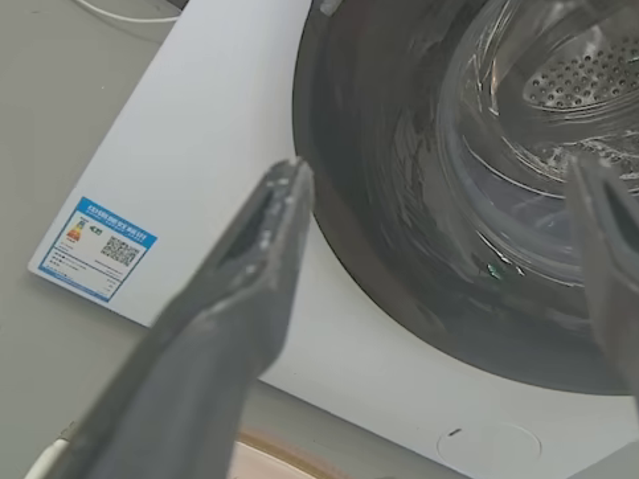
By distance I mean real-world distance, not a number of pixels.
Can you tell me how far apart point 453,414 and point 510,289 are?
0.755 feet

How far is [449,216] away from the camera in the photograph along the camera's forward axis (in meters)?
0.504

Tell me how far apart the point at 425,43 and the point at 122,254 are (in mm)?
348

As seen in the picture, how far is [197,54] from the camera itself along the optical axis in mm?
467

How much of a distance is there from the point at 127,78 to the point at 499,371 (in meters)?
0.666

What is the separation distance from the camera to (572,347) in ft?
1.784

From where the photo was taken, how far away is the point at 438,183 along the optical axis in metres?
0.488

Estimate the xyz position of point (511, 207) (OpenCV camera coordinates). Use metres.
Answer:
(0.156, -0.025, 0.522)

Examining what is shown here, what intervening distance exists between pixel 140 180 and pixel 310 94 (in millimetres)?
188

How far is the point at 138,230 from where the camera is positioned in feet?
1.963

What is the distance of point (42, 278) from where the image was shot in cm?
70.6

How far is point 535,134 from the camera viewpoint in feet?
1.602

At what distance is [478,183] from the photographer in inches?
19.93

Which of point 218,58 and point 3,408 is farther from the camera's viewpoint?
point 3,408

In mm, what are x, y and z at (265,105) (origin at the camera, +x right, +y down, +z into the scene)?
(-40, -98, 482)

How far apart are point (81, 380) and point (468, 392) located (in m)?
0.366

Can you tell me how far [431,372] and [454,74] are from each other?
336mm

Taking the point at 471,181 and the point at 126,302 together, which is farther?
the point at 126,302

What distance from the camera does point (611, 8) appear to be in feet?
1.324

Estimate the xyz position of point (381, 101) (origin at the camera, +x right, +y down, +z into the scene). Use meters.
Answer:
(0.041, -0.094, 0.437)
